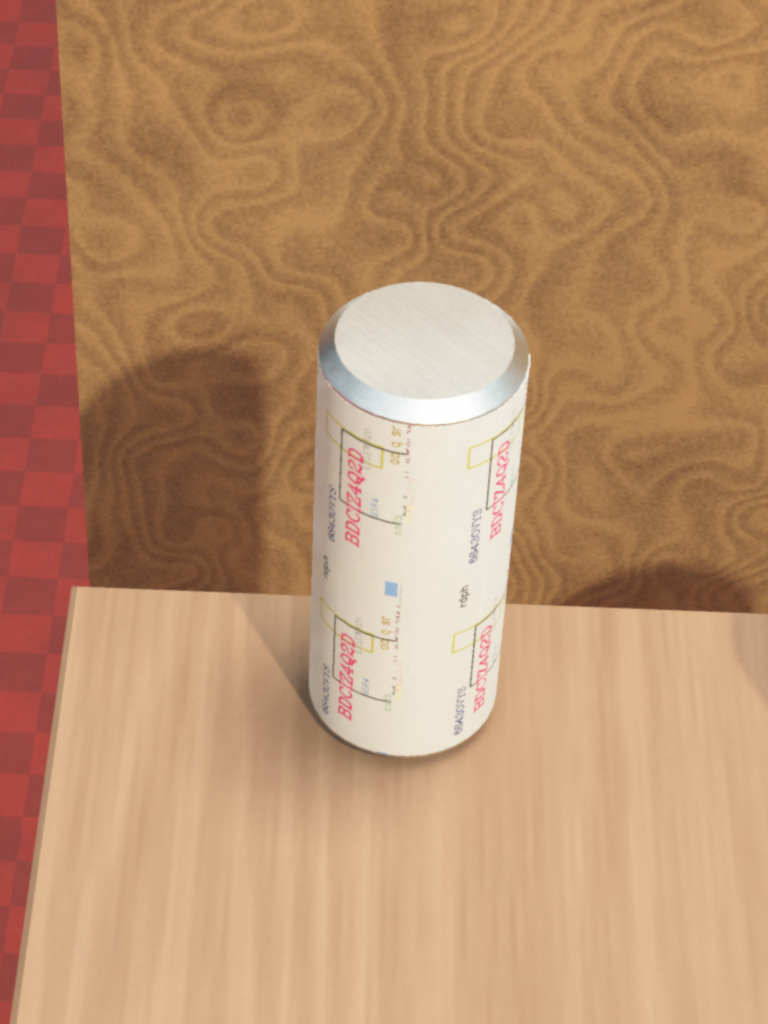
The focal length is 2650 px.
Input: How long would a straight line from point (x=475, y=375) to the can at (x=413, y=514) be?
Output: Roughly 40 millimeters
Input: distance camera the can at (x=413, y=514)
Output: Roughly 668 millimeters
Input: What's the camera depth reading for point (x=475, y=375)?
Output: Roughly 653 millimeters
